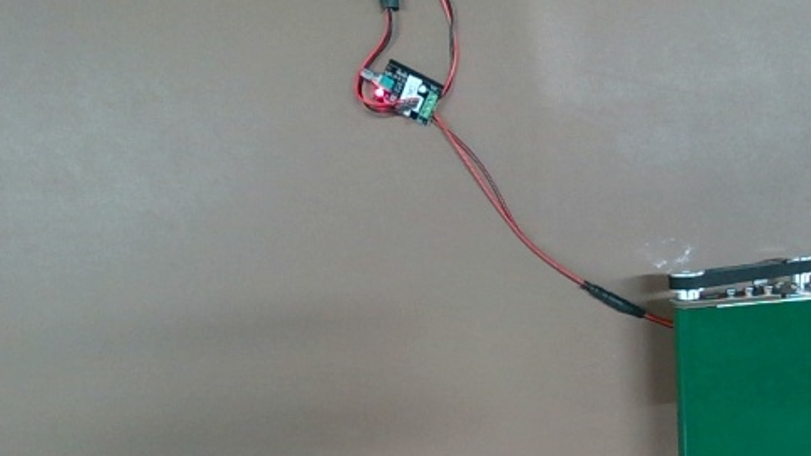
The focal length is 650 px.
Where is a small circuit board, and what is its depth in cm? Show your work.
Pixel: (408, 88)
Opposite edges: (378, 77), (434, 105)
Span in pixels = √((434 - 378)² + (105 - 77)²) = 63 px
Actual span ≈ 5.0 cm
Depth = focal length × actual span / span in pixels = 650 × 5.0 / 63 = 51.6 cm
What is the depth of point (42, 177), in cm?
55.1
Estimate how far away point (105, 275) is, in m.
0.568
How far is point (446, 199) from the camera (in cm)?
55.3
